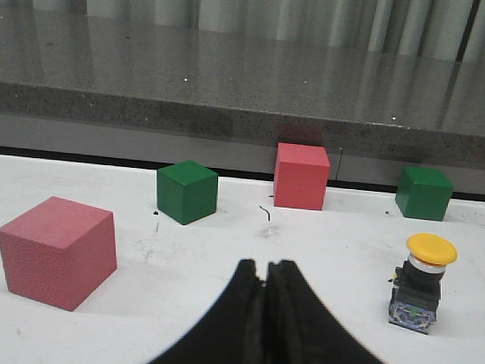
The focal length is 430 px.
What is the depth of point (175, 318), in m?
0.344
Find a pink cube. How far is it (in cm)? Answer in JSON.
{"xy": [57, 247], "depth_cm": 31.3}
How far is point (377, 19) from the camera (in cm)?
108.0
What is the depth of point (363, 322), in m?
0.363
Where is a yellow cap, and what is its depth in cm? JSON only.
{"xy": [433, 249], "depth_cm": 33.8}
